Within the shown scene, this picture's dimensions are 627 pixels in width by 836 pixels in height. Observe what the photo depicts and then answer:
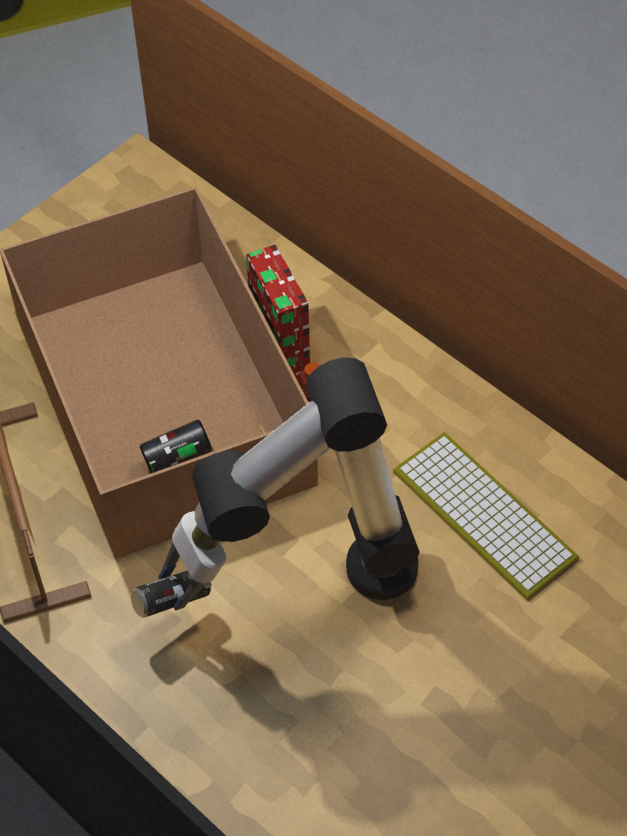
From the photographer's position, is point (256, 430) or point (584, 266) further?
point (256, 430)

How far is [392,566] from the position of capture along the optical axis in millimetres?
2826

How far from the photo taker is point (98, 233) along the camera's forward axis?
316.2 cm

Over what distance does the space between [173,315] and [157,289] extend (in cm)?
7.7

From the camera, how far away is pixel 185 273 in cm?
333.6

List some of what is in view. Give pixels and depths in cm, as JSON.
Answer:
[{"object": "box", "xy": [281, 304], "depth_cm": 300.8}, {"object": "keyboard", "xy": [486, 515], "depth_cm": 297.8}]

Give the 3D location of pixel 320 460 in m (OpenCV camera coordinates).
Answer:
(0.013, 0.079, 3.073)

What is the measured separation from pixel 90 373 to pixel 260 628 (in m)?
0.657

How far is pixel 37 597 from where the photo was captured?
2.901 metres

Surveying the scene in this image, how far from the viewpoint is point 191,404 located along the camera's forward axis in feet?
10.327

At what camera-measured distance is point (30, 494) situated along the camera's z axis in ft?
9.971

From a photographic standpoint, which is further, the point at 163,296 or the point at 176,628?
the point at 163,296

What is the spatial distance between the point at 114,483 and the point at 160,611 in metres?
0.366

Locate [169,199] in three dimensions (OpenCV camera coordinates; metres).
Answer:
(-0.280, -0.425, 3.169)

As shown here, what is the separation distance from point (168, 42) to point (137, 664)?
50.45 inches

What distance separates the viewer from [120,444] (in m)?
3.097

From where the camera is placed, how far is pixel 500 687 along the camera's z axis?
2.800m

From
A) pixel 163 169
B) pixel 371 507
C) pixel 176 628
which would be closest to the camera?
pixel 371 507
